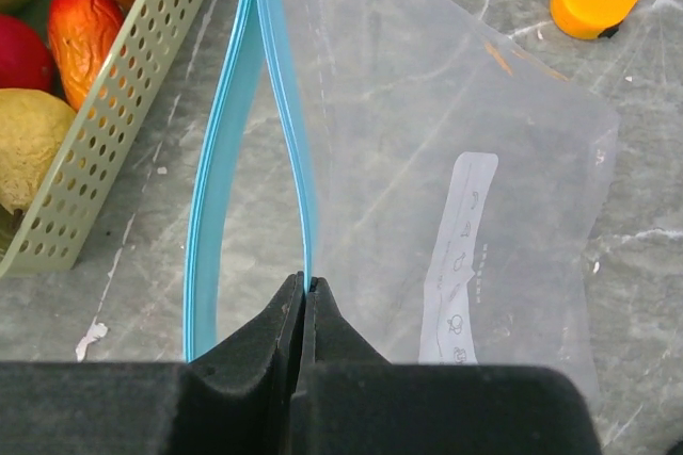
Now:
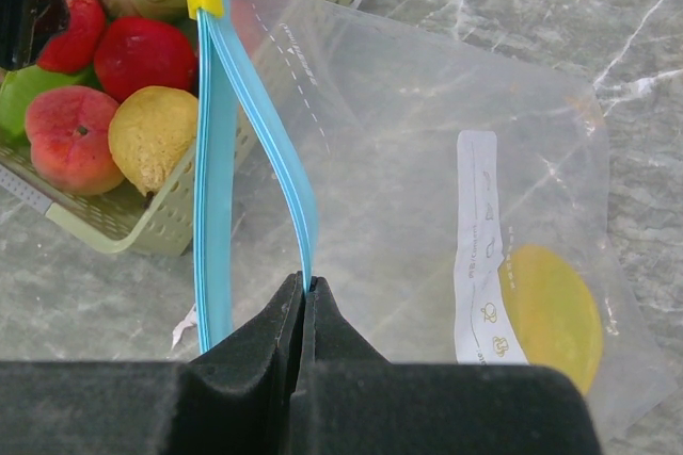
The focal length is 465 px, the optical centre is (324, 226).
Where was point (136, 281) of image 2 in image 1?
[24, 304]
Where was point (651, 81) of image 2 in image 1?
[509, 39]
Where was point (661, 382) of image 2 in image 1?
[543, 313]
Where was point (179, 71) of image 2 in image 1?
[32, 69]
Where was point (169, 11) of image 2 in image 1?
[5, 0]
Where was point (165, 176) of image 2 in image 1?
[33, 190]
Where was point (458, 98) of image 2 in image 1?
[337, 70]
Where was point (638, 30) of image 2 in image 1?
out of view
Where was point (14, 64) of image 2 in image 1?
out of view
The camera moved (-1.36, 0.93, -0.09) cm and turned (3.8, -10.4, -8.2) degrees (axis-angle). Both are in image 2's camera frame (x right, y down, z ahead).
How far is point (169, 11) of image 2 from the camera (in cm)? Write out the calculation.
In image 1: (5, 0)
Lens distortion: small
Without the rotation = (5, 0) rotated by (-3.8, 10.4, 8.2) degrees = (151, 23)
Shift in x = 151 - 169 = -18 px
Pixels from centre = 151 - 324 = -173 px
Depth = (focal length * move right - pixels from centre * move ahead) / shift = (465 * (-1.36) - (-173) * (-0.09)) / (-18) = (-632.4 - 15.57) / (-18) = -647.97 / (-18) = 36.0 cm
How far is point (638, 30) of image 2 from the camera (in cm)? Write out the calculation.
In image 1: out of view, so can't triangulate
Depth by eye: about 35.1 cm
